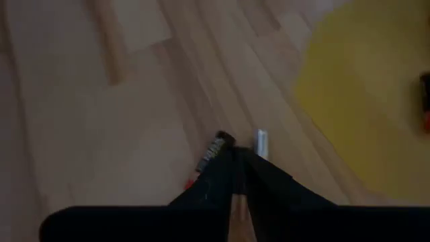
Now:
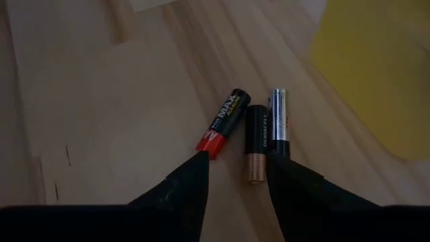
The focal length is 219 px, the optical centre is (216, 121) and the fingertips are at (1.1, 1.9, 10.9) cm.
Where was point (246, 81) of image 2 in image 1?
[233, 120]
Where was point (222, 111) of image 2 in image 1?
[207, 153]
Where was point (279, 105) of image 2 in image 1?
[262, 145]
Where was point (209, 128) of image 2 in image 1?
[195, 169]
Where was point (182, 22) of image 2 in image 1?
[174, 61]
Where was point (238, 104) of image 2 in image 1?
[222, 148]
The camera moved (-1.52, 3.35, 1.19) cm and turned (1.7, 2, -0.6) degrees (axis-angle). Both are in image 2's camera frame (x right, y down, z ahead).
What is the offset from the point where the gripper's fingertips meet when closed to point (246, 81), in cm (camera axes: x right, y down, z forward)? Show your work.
In image 1: (233, 120)
Lens distortion: small
With the camera's turn undone = (233, 120) rotated by (-1.7, -2, 0.6) degrees = (225, 127)
Parallax in y = 127 - 81 = 46 px
Pixels from centre = 127 - 121 = 6 px
Depth = (focal length * move down - pixels from centre * move ahead) / parallax = (219 * 3.35 - 6 * 1.19) / 46 = (733.65 - 7.14) / 46 = 726.51 / 46 = 15.8 cm
Right of the camera = (x - centre x) * depth / focal length = (246 - 216) * 15.8 / 219 = 2.2 cm
Down from the camera = (y - centre y) * depth / focal length = (81 - 121) * 15.8 / 219 = -2.9 cm
Offset = (right, down, depth) - fingertips = (2.2, -2.9, 15.8) - (1.1, 1.9, 10.9) = (1.1, -4.8, 4.9) cm
Between the fingers? no
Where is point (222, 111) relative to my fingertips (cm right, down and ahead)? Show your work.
In image 1: (207, 153)
Lens distortion: small
With the camera's turn undone = (207, 153) rotated by (-1.7, -2, 0.6) degrees = (199, 160)
Parallax in y = 160 - 111 = 49 px
Pixels from centre = 160 - 121 = 39 px
Depth = (focal length * move down - pixels from centre * move ahead) / parallax = (219 * 3.35 - 39 * 1.19) / 49 = (733.65 - 46.41) / 49 = 687.24 / 49 = 14.0 cm
Right of the camera = (x - centre x) * depth / focal length = (222 - 216) * 14.0 / 219 = 0.4 cm
Down from the camera = (y - centre y) * depth / focal length = (111 - 121) * 14.0 / 219 = -0.6 cm
Offset = (right, down, depth) - fingertips = (0.4, -0.6, 14.0) - (1.1, 1.9, 10.9) = (-0.7, -2.5, 3.1) cm
Between the fingers? no
